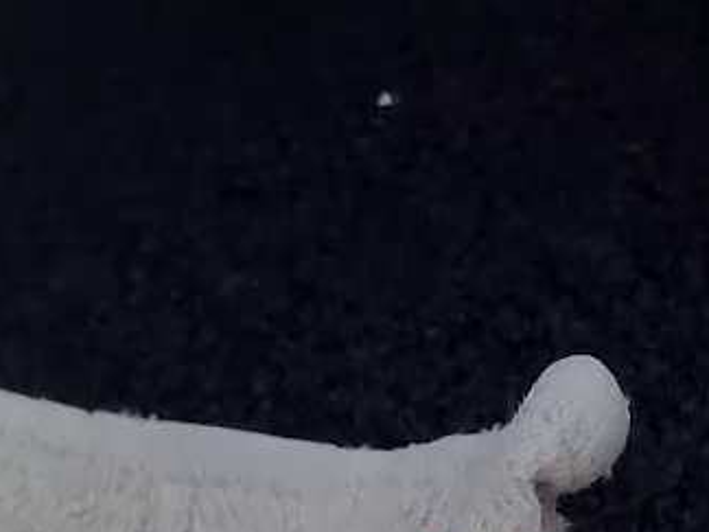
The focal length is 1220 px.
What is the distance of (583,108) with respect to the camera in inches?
7.36

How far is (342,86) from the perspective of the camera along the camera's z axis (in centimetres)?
20.3

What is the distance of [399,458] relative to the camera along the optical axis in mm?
158

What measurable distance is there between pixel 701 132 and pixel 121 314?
9.4 cm

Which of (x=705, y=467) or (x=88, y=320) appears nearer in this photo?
(x=705, y=467)

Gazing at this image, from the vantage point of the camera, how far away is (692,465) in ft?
0.48

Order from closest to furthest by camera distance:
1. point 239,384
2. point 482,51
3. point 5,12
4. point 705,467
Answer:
point 705,467 → point 239,384 → point 482,51 → point 5,12

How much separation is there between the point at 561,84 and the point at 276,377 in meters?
0.07

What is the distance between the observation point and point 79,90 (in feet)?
0.73

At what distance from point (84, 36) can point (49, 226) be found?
0.05m

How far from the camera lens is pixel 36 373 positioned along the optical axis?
183mm

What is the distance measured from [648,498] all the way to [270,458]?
5.1 cm

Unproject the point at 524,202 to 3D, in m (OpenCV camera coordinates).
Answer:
(0.025, -0.009, 0.178)

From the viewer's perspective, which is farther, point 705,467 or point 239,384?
point 239,384

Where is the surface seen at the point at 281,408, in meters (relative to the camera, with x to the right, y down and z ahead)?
(-0.010, 0.020, 0.168)

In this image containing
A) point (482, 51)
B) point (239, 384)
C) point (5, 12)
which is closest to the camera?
point (239, 384)

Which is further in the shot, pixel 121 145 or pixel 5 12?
pixel 5 12

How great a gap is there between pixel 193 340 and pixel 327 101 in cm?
4.9

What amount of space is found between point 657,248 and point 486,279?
25mm

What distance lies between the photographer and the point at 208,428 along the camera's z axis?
16.8 cm

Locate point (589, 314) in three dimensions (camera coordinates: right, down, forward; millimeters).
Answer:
(32, 6, 164)

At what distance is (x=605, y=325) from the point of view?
0.16 m

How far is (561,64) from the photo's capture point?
194 mm
